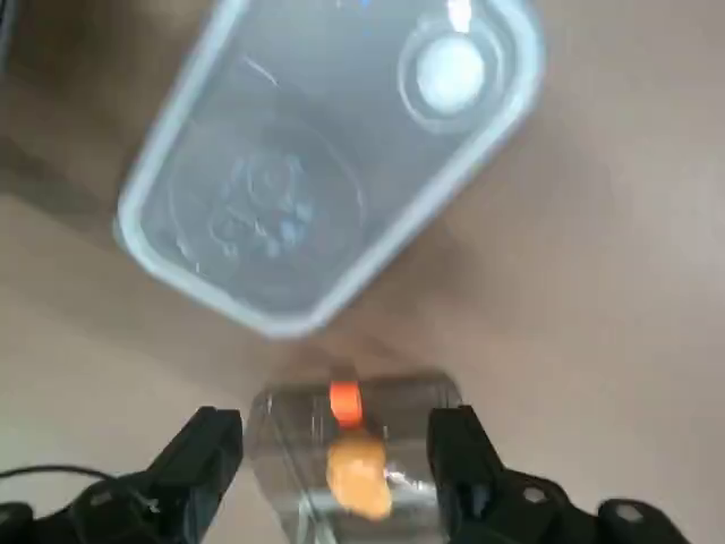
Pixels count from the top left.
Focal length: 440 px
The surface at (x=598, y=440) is 0.0 in above the tabletop.
